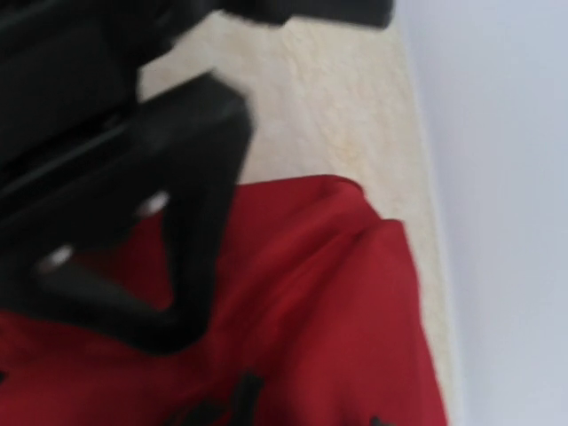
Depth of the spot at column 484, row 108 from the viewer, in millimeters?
509 millimeters.
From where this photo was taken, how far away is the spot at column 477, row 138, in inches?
20.3 inches.
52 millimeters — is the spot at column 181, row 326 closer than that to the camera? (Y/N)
N.
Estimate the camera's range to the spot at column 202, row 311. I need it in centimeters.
12.6 centimeters.
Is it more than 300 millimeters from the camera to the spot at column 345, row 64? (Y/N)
Y.
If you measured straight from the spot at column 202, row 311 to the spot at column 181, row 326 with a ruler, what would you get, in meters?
0.008 meters.
